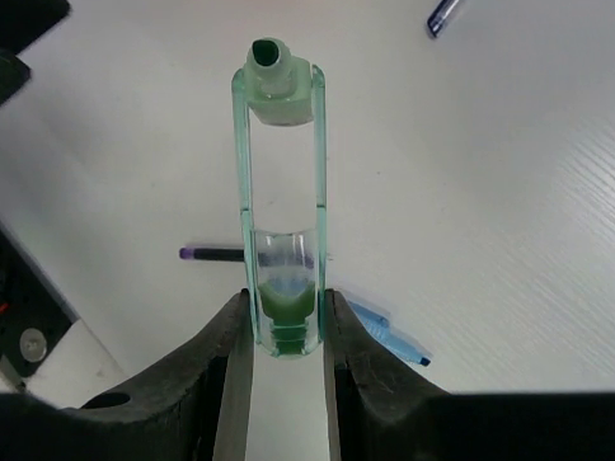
**Question:** Tell me if the green marker at (281, 169) is farther away than point (512, 356). Reply YES or NO.
**Answer:** YES

**Question:** In this image, which is closer: point (54, 306) or point (511, 307)?
**Answer:** Point (511, 307)

**Question:** So how far away from us is point (594, 335) in this picture, in mm?
**Answer:** Approximately 295 millimetres

**Question:** How far from the camera would you say point (267, 390) is, in mm?
**Answer:** Approximately 365 millimetres

**Question:** So how far away from us is point (236, 56) in this picture, in mm?
**Answer:** Approximately 381 millimetres

**Question:** For this image, determine the depth of point (380, 89). (Unit: mm)
**Answer:** Approximately 343 millimetres

**Question:** What is the true 3D distance from the green marker at (281, 169) to point (267, 390), in mm?
**Answer:** Approximately 161 millimetres

